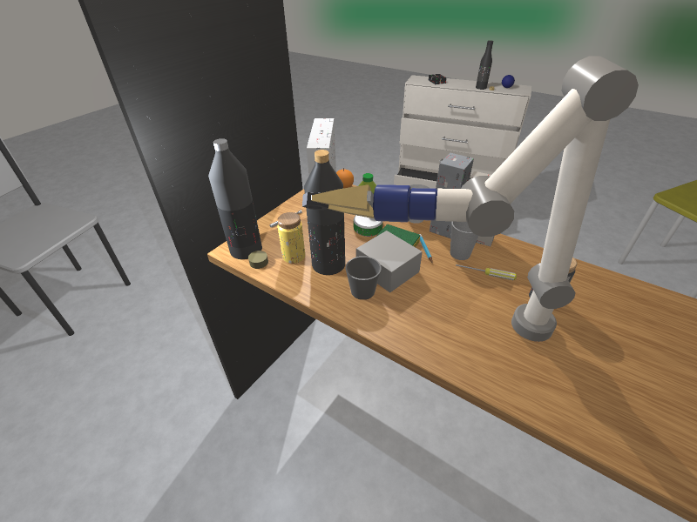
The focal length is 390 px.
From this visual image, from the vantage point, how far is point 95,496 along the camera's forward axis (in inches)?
54.86

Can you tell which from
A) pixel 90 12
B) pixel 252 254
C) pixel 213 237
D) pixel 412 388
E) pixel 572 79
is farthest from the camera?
pixel 412 388

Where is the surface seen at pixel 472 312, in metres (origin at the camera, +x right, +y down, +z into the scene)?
(0.283, 0.118, 0.882)

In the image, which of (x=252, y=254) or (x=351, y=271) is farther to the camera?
(x=252, y=254)

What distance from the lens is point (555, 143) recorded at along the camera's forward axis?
52.3 centimetres

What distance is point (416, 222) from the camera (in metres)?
1.15

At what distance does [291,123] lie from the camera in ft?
4.33

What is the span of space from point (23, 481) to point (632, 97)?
2.10 metres

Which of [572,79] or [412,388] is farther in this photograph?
[412,388]

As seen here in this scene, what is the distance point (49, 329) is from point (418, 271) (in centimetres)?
201.1

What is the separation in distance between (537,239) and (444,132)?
3.023 ft

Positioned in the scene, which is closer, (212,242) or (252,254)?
(252,254)

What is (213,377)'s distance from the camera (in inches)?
69.19

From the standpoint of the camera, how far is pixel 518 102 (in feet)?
6.82

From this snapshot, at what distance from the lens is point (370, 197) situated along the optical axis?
0.57 meters

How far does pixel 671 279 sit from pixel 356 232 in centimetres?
211.2

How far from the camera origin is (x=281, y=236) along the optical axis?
3.154 feet

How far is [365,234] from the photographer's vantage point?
43.13 inches

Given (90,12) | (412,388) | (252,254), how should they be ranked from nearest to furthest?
(90,12)
(252,254)
(412,388)

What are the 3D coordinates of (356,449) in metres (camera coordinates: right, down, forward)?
(0.032, 0.734, 1.505)

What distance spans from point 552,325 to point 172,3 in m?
1.08

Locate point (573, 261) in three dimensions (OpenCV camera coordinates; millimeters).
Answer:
(478, 1, 821)

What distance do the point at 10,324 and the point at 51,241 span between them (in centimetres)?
61.7
